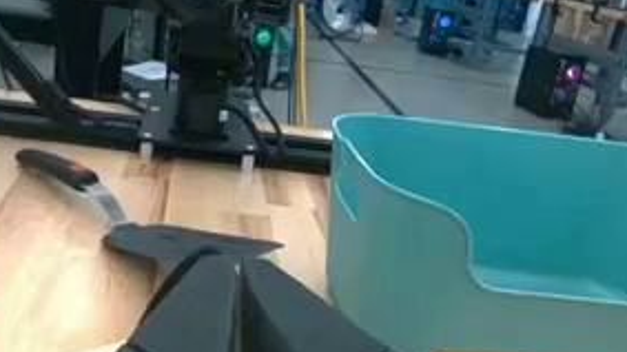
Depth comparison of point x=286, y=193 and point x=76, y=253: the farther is point x=286, y=193.
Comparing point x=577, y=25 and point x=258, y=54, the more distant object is point x=577, y=25.
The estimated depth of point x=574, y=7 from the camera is 548.1 centimeters.
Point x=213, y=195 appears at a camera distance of 66.5 centimeters.
